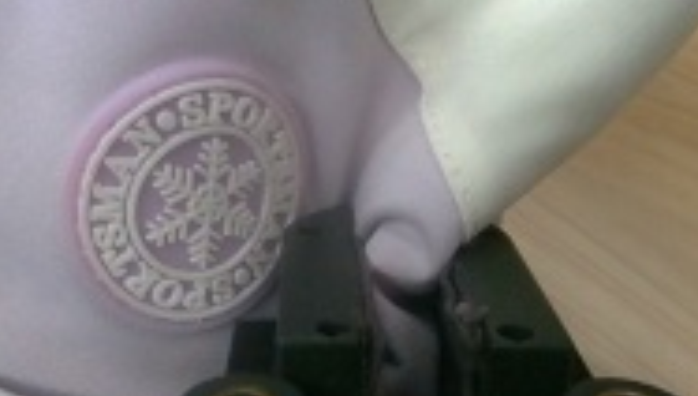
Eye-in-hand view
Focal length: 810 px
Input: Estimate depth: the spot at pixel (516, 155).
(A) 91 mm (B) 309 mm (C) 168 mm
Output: (A)
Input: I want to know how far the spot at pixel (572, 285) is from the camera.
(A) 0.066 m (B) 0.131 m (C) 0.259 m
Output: (C)
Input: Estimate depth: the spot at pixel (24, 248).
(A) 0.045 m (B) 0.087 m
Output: (B)
